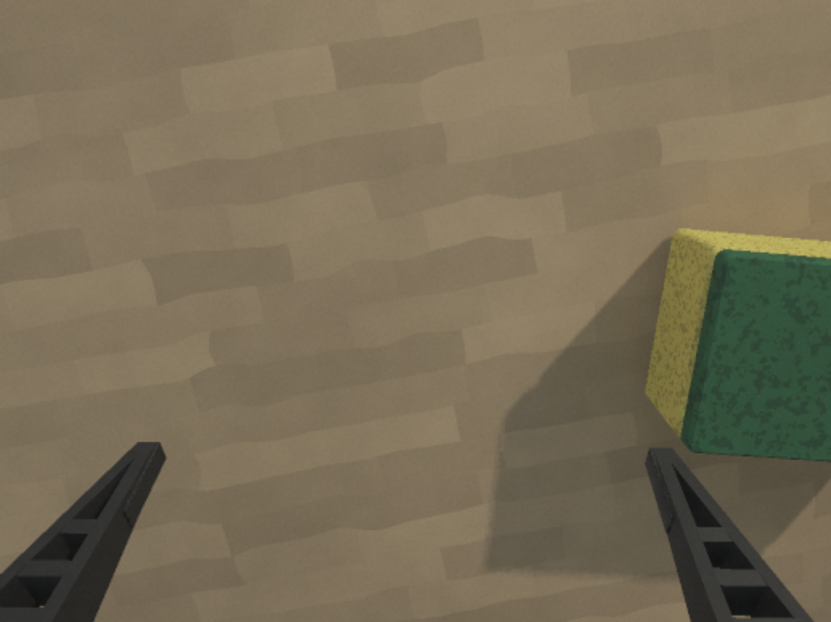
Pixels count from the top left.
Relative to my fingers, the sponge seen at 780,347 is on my right.
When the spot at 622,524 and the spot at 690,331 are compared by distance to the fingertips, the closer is the spot at 690,331.
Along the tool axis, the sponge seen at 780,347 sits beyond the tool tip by 39 mm.
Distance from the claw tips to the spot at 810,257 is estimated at 114 mm.
